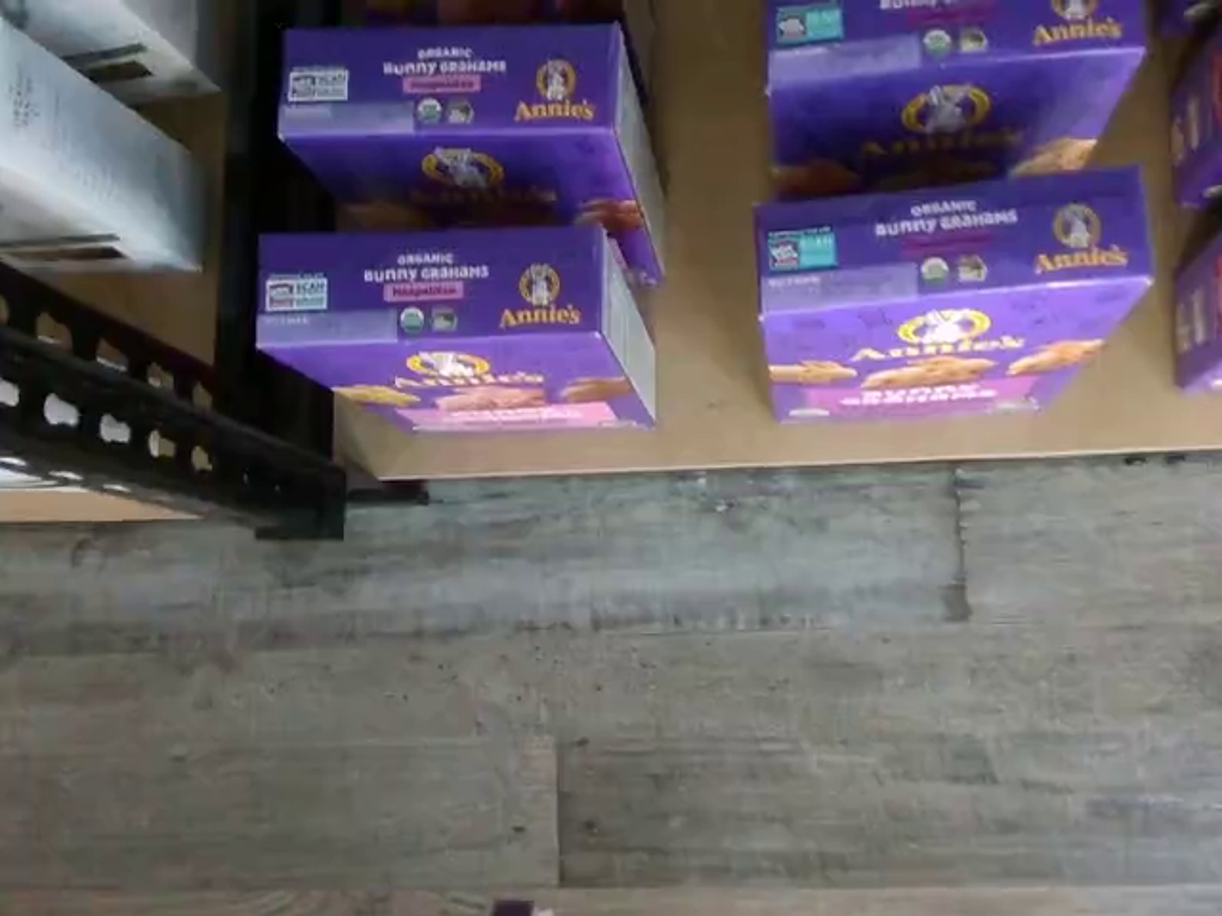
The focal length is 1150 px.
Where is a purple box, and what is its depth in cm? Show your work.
Pixel: (948, 300)
Edges: (763, 321), (1150, 281)
Size in the image = sqrt((1150 - 763)^2 + (321 - 281)^2) = 389 px
True size: about 13.7 cm
Distance = focal length * true size / size in the image = 1150 * 13.7 / 389 = 40.5 cm
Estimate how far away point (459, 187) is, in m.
0.501
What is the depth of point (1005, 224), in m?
0.416
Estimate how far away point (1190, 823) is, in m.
0.617
